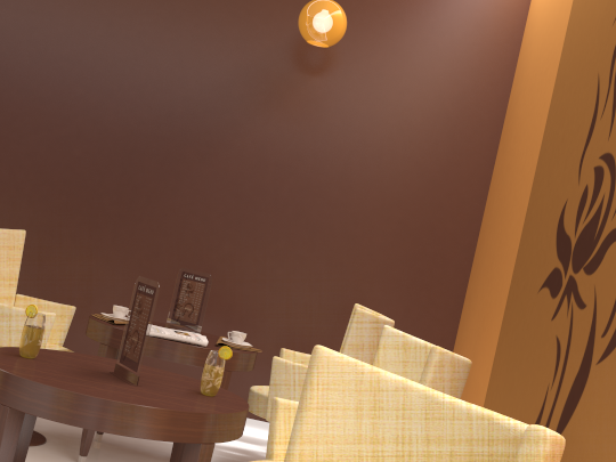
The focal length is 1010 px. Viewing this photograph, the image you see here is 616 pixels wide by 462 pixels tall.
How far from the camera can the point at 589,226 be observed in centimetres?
384

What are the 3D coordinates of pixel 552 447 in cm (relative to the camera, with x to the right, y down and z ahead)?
(36, 32, 148)

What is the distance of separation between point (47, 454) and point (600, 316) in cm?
284

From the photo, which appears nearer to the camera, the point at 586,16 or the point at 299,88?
the point at 586,16

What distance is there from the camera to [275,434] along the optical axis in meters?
3.65

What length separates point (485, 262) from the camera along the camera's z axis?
6174 mm

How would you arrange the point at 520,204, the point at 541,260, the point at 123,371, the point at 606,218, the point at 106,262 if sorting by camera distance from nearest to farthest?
1. the point at 123,371
2. the point at 606,218
3. the point at 541,260
4. the point at 520,204
5. the point at 106,262

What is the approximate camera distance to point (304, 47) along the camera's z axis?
6.74 meters

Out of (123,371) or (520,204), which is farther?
(520,204)

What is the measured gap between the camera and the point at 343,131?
6.74 meters

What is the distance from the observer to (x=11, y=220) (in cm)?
653

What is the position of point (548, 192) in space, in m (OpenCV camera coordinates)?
(1.14, -0.18, 4.76)

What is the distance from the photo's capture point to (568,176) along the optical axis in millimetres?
4395

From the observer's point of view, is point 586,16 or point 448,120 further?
point 448,120

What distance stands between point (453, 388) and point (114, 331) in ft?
7.11

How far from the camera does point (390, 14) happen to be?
6.77 m

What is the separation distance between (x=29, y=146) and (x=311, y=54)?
193 centimetres

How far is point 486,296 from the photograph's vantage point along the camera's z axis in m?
5.85

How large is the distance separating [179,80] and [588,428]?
418 centimetres

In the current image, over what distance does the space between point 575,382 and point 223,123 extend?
3.72 metres

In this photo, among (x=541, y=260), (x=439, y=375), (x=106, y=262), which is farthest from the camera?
(x=106, y=262)

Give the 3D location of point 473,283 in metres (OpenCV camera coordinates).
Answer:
(1.07, 0.34, 6.45)

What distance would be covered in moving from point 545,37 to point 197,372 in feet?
10.0
